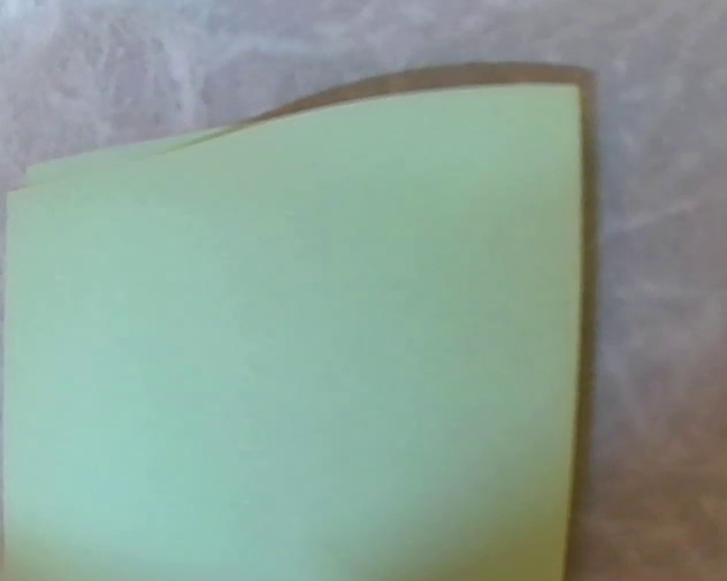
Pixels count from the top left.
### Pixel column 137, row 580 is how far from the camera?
~11 centimeters

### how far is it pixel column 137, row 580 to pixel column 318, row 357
~5 centimeters

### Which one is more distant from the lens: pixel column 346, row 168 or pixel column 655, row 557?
pixel column 346, row 168

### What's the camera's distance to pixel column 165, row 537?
~10 centimeters

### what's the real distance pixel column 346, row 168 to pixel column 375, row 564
~5 centimeters

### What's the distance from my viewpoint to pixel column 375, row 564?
~9 centimeters

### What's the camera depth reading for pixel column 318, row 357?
~9 centimeters

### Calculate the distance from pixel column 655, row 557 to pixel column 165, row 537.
~7 centimeters

